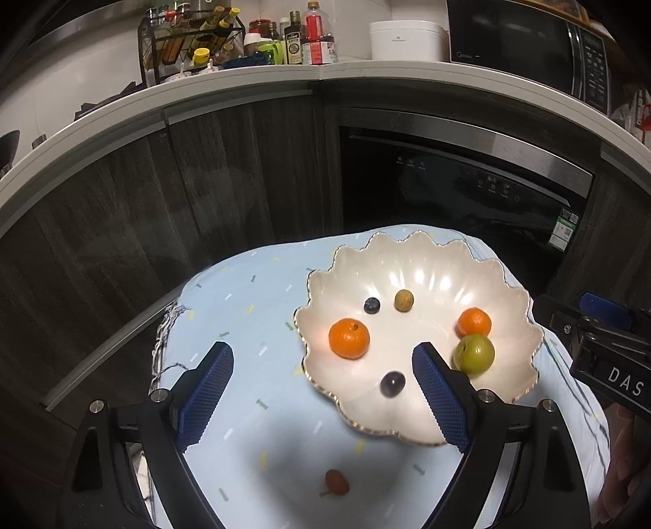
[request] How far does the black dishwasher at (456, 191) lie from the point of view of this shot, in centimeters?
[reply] around 45.4 centimeters
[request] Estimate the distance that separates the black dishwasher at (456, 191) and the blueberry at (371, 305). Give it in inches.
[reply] around 13.3 inches
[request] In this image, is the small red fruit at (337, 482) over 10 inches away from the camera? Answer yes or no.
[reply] no
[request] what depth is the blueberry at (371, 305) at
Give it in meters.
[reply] around 0.318 meters
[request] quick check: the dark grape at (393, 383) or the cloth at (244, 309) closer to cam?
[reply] the dark grape
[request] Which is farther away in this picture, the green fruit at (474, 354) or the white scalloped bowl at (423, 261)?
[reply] the white scalloped bowl
